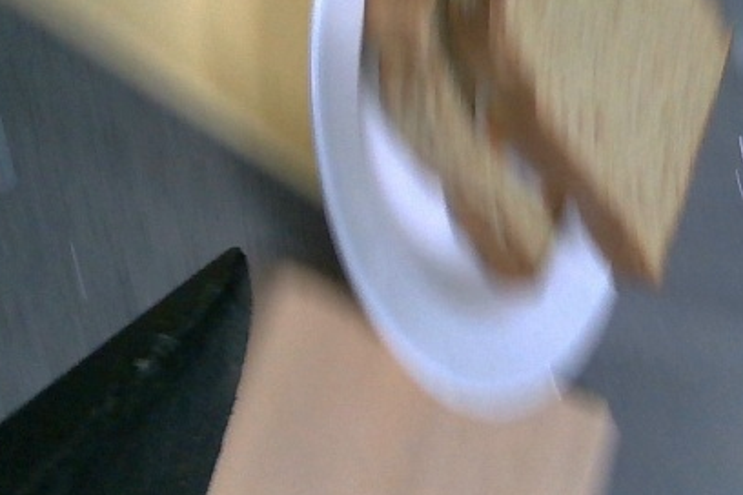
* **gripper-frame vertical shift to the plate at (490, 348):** 12 cm down
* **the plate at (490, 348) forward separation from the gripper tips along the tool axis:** 10 cm
